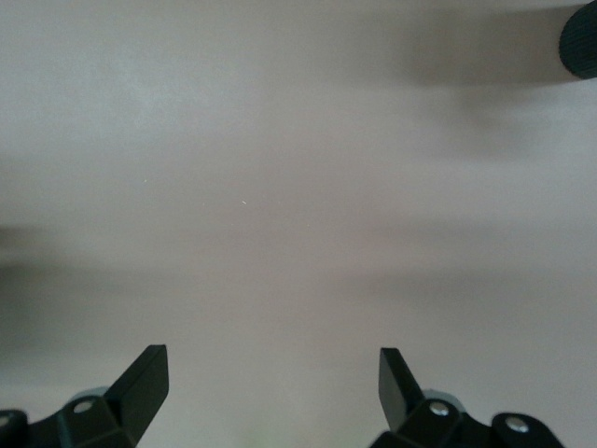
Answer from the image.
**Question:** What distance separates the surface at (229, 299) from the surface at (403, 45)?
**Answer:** approximately 454 millimetres

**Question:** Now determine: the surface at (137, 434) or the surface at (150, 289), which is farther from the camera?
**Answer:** the surface at (150, 289)

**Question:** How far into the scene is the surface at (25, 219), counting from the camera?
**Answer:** approximately 554 millimetres

